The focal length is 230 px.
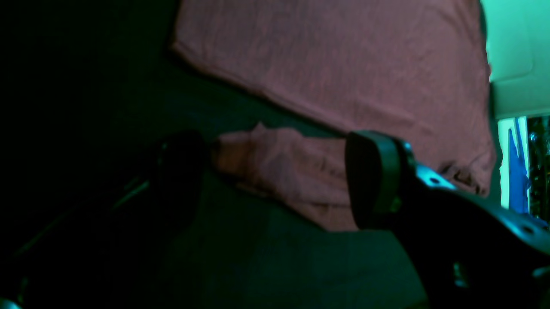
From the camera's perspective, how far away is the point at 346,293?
0.167 m

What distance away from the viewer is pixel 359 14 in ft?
0.699

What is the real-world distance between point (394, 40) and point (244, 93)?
21.1 cm

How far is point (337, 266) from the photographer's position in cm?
16.3

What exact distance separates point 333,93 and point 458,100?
0.340 meters

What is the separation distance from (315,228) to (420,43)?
0.293m

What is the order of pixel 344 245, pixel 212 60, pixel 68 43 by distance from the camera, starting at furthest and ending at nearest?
pixel 344 245 > pixel 212 60 > pixel 68 43

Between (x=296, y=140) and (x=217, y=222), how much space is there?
69mm

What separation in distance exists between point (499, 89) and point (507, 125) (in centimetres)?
10.6

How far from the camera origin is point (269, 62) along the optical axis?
0.146 metres

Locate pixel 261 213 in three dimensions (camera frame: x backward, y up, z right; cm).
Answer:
(-13.3, -3.2, -1.0)

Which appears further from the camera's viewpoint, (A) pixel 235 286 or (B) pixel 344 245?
(B) pixel 344 245

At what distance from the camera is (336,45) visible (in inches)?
7.47

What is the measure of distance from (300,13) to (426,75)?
0.759 ft

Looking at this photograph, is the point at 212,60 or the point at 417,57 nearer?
the point at 212,60

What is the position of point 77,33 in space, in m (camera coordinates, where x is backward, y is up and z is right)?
(-0.092, 0.050, -0.081)

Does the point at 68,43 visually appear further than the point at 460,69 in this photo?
No

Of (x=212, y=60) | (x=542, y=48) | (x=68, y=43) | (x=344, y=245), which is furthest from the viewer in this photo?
(x=542, y=48)

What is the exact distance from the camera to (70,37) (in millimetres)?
91

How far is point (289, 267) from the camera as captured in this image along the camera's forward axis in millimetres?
141

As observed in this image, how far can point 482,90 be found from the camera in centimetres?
51.9

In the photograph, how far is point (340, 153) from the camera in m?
0.177

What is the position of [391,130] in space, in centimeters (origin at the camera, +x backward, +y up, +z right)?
(-24.3, 2.8, 11.7)
